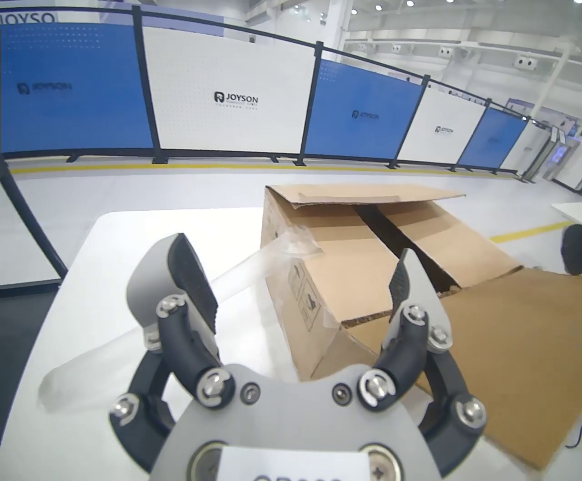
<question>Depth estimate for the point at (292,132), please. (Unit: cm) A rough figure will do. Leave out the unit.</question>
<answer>251</answer>
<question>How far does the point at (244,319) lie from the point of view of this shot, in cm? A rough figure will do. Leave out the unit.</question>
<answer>33</answer>
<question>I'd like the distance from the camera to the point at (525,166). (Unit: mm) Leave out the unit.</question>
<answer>4311</answer>
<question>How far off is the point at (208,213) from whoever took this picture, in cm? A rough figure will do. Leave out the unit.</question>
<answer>52</answer>
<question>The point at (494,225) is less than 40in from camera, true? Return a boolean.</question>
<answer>false</answer>
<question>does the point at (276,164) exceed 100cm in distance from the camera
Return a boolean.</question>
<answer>true</answer>
